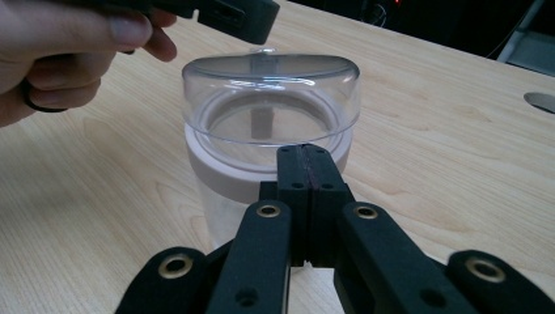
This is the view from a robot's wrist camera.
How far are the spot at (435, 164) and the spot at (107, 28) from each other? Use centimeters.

Around 25.6 cm.

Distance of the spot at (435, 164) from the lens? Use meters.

Around 0.250 m.

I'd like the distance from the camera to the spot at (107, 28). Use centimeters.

Around 12.2 cm.

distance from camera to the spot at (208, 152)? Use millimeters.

Around 116 mm.

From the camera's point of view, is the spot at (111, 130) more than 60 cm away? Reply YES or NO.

NO.

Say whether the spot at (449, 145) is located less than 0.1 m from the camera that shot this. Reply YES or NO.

NO.

